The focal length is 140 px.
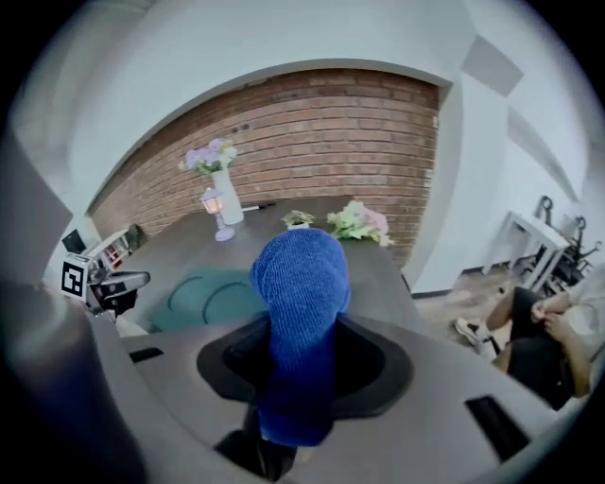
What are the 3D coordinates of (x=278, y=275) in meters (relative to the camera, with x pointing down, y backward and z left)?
(0.022, -0.091, 0.017)

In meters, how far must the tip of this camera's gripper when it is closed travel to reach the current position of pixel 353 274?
0.22

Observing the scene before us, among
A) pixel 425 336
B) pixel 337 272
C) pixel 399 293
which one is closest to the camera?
pixel 337 272

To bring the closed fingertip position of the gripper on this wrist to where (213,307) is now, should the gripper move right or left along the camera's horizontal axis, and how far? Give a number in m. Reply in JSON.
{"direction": "left", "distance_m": 0.126}

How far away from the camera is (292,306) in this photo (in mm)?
81

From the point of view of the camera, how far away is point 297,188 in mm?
783

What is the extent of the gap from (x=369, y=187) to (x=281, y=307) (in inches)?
32.64

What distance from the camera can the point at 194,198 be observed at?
863 millimetres

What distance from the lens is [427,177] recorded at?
0.64 m

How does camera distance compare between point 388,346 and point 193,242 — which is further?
point 193,242

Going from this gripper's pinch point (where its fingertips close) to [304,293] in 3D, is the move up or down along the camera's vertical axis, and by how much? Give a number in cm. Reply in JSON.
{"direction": "up", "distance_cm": 2.2}

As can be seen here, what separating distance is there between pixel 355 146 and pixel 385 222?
51.0cm

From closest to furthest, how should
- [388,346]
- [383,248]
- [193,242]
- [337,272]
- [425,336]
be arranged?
[388,346]
[337,272]
[425,336]
[383,248]
[193,242]

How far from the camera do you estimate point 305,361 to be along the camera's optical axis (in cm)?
6.8

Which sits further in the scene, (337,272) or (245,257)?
(245,257)

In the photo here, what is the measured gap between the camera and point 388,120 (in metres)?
0.53

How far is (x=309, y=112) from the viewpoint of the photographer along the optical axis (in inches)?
21.98

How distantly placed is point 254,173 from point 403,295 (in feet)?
2.84

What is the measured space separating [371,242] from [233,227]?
0.53 meters

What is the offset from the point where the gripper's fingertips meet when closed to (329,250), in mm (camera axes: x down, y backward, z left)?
(-47, 6, -24)

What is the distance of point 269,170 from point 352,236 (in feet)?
2.00

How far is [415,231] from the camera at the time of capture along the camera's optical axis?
83.9cm

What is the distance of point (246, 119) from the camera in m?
0.59

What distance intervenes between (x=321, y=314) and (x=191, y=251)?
0.56 m

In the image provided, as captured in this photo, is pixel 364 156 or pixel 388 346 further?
pixel 364 156

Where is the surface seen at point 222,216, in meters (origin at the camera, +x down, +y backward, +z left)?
(-0.120, -0.587, 0.373)

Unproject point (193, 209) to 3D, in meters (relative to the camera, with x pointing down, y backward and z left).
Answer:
(-0.252, -0.909, 0.850)
